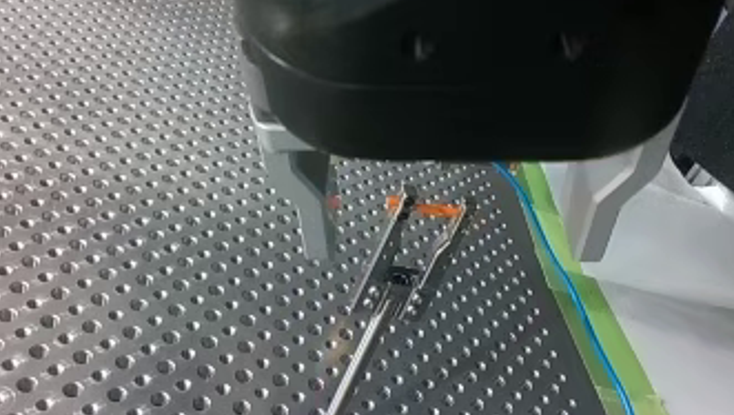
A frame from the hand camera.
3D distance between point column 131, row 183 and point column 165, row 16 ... 27.1 centimeters
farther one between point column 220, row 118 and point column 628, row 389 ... Point column 220, row 118
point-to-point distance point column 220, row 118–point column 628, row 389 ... 37.3 centimeters
